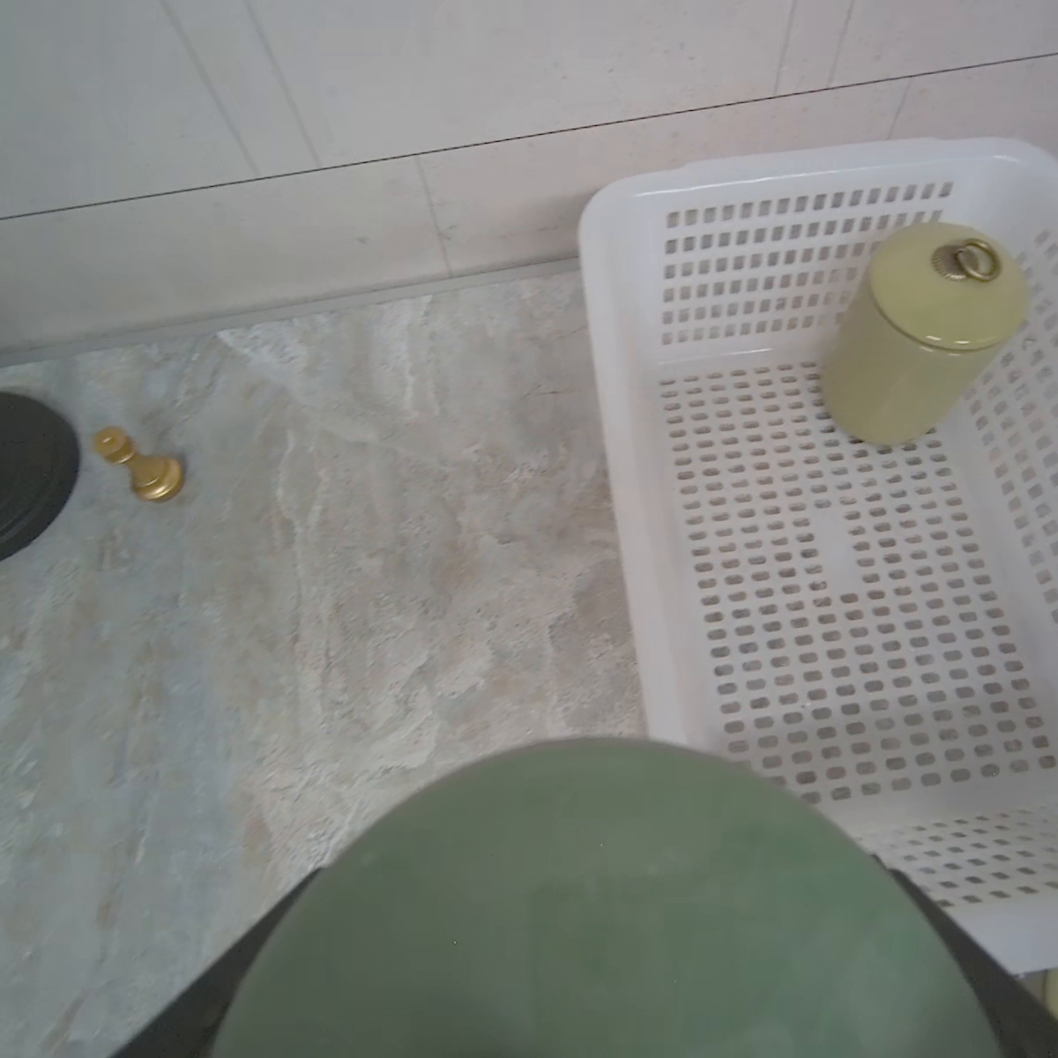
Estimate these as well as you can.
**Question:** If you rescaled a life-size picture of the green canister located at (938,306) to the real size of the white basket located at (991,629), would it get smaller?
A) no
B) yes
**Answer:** A)

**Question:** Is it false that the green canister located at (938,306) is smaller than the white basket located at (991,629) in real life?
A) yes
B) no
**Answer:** B)

